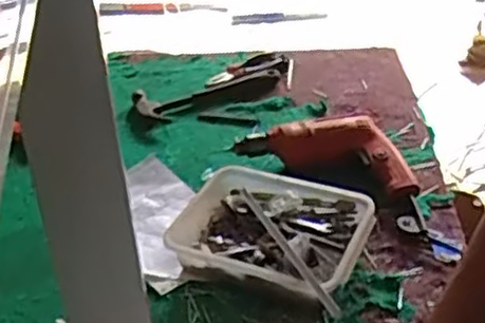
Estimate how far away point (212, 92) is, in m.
1.253
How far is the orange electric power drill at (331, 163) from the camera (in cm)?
103.8
